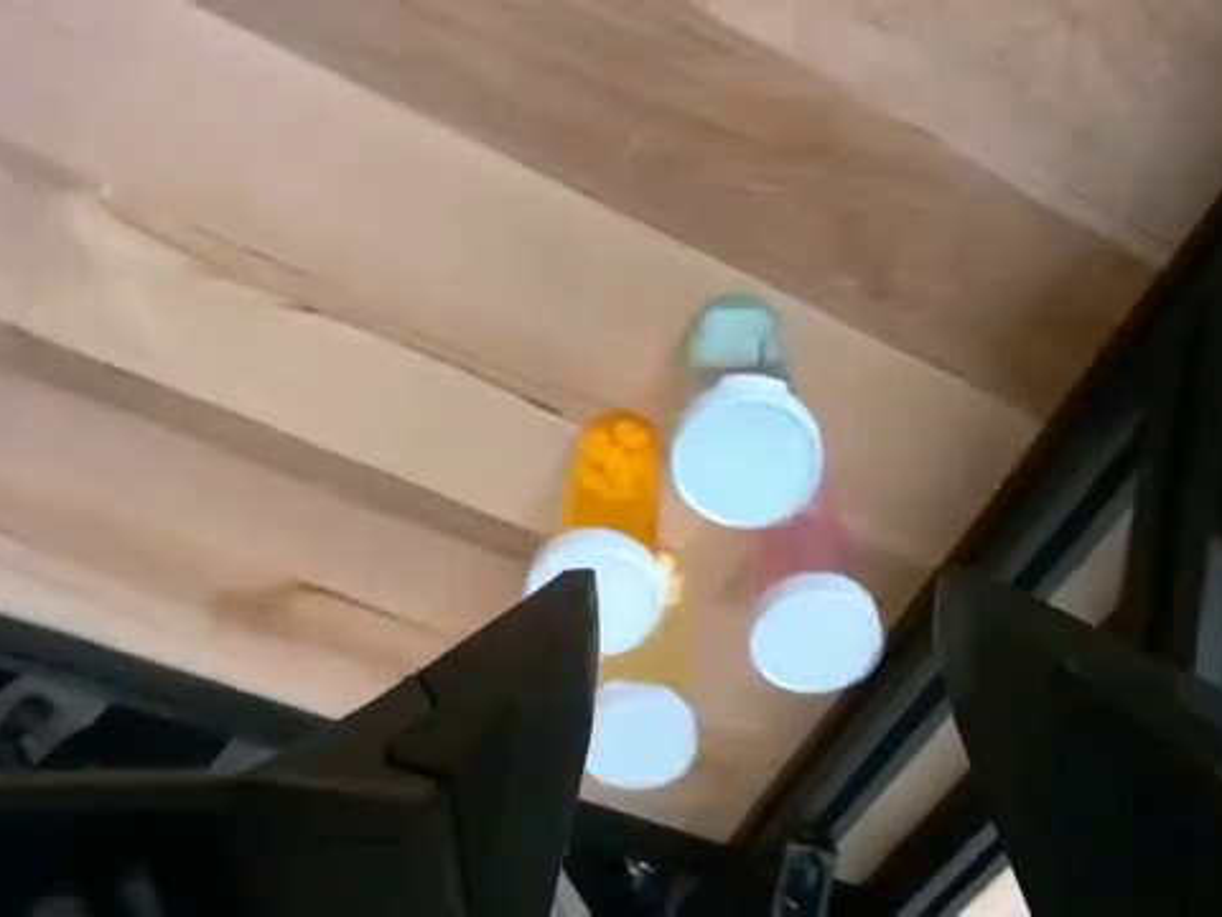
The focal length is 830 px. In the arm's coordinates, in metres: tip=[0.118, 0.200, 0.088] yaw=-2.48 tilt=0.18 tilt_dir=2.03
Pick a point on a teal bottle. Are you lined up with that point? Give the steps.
Teal bottle: at (734, 345)
Spot straight below the gripper: (771, 432)
Offset right in the image: about -0.007 m
Offset up in the image: about -0.006 m (as if seen from straight overhead; perspective puts the point's pixel above the landing spot)
Image right, in the arm's axes = (cos(yaw), sin(yaw)) = (cos(-2.48), sin(-2.48)) = (-0.789, -0.614)
Image up, in the arm's axes = (-sin(yaw), cos(yaw)) = (0.614, -0.789)
Move = offset right * image right + offset up * image up = -0.007 * (-0.789, -0.614) + (-0.006) * (0.614, -0.789) = (0.002, 0.009) m
New position = tip + move = (0.118, 0.200) + (0.002, 0.009) = (0.120, 0.209) m
Length of the move = sqrt(0.002^2 + 0.009^2) = 0.009 m
Lined up (within 0.02 m)? 0.009 < 0.02, so yes
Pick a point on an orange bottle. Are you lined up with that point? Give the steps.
Orange bottle: at (612, 469)
Spot straight below the gripper: (771, 432)
Offset right in the image: about -0.036 m
Offset up in the image: about -0.037 m
Image right, in the arm's axes = (cos(yaw), sin(yaw)) = (cos(-2.48), sin(-2.48)) = (-0.789, -0.614)
Image up, in the arm's axes = (-sin(yaw), cos(yaw)) = (0.614, -0.789)
Move = offset right * image right + offset up * image up = -0.036 * (-0.789, -0.614) + (-0.037) * (0.614, -0.789) = (0.006, 0.051) m
New position = tip + move = (0.118, 0.200) + (0.006, 0.051) = (0.124, 0.251) m
Length of the move = sqrt(0.006^2 + 0.051^2) = 0.051 m
Lined up (within 0.02 m)? 0.051 >= 0.02, so no
